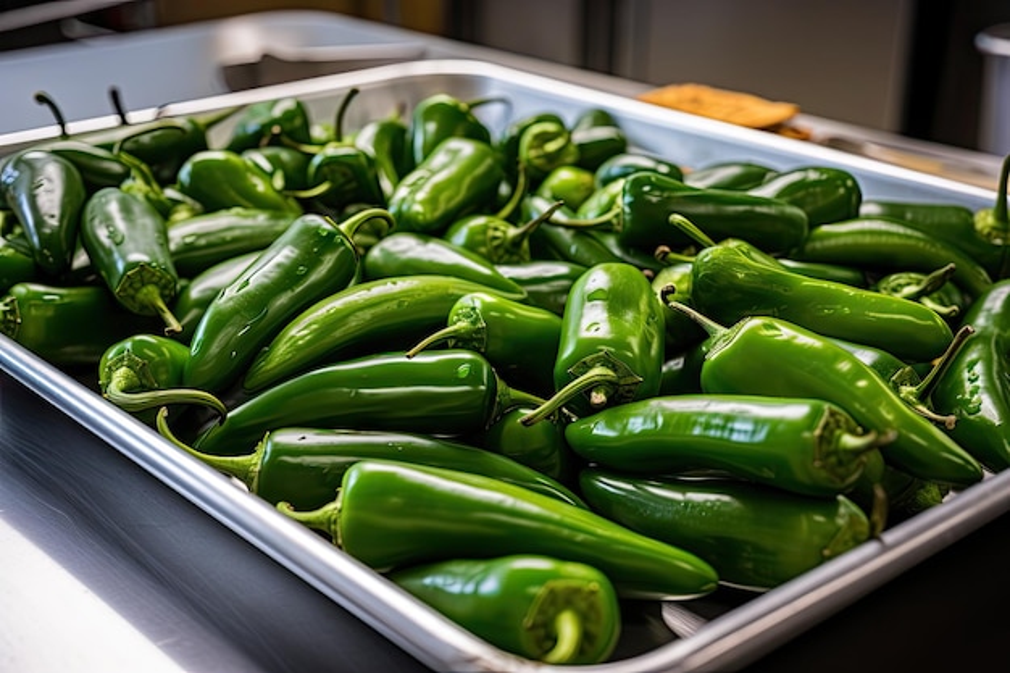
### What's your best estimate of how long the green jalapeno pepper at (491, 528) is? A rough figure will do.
4 inches.

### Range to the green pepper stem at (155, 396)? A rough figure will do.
Maybe 19 inches.

